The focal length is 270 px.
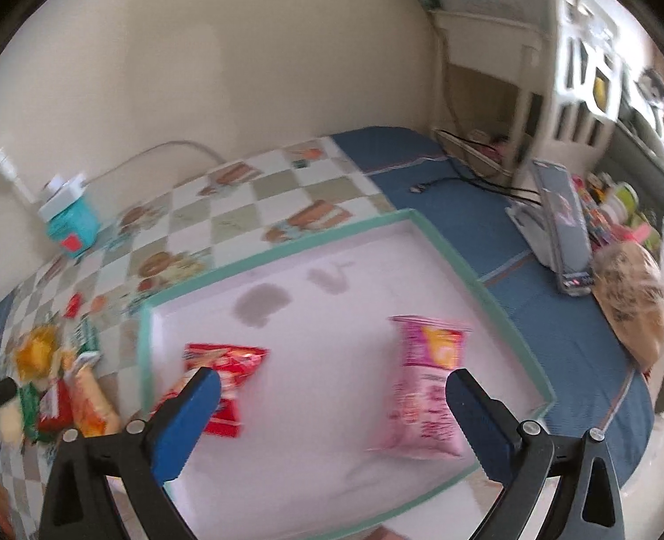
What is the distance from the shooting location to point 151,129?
0.338 m

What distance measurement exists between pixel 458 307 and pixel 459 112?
544mm

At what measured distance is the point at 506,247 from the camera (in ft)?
0.914

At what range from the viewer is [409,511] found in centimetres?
12.6

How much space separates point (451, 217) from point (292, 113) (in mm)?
333

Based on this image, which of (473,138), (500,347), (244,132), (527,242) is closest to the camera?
(500,347)

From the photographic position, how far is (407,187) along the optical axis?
13.96 inches

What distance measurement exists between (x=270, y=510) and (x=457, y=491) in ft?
0.446

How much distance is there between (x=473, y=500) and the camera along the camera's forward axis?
0.123 meters

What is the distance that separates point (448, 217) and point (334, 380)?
9.45 inches

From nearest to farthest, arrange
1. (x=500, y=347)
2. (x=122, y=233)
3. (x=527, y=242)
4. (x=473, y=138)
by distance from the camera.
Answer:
(x=500, y=347) < (x=527, y=242) < (x=122, y=233) < (x=473, y=138)

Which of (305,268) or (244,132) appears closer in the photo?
(305,268)

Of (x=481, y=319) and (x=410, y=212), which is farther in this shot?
(x=410, y=212)

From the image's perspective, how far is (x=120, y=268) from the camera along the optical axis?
0.298m

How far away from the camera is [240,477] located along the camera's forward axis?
0.147 metres

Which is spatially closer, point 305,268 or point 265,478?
point 265,478

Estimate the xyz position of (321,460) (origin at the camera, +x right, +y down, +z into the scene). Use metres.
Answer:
(-0.007, 0.133, 0.156)

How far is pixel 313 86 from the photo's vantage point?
1.342 ft

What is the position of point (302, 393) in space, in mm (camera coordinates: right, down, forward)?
(-23, 93, 190)

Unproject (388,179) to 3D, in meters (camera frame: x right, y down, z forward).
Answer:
(0.081, -0.131, 0.370)

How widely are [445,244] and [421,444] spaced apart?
0.586 feet

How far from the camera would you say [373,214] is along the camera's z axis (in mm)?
318

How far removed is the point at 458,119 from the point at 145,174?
682 mm
